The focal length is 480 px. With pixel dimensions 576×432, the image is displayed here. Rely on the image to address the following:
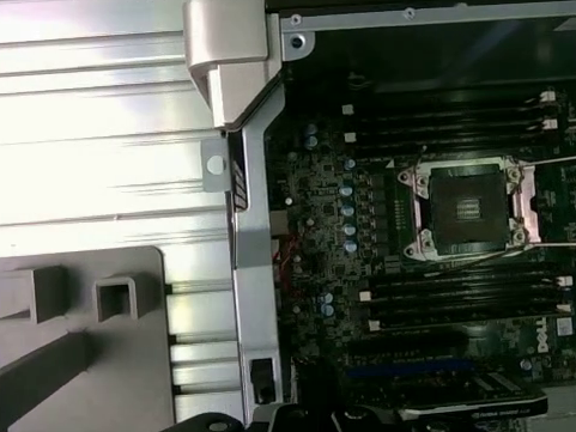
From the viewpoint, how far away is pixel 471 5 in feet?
0.683

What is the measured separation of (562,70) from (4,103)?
0.418 m

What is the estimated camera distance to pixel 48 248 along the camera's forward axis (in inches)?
14.52

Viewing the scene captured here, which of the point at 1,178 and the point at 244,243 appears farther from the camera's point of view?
the point at 1,178

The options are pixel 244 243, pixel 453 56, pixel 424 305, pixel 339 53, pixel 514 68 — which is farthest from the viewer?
pixel 424 305

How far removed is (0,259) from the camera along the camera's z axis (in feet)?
1.188

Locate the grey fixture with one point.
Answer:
(37, 341)

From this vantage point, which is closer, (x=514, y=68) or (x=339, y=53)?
(x=339, y=53)

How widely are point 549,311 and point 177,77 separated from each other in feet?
1.084

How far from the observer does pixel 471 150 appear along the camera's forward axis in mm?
356

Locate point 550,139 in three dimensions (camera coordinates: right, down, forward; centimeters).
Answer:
(19.9, -5.8, 35.8)

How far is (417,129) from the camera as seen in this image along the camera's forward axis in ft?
1.167

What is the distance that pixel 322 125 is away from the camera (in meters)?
0.353

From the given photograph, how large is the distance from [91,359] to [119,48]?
9.59 inches

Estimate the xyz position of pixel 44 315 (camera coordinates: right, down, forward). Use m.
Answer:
(-0.173, 0.071, 0.334)

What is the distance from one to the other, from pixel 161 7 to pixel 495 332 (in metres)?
0.360

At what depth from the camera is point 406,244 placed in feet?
1.162

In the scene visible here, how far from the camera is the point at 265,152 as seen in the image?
0.723 feet
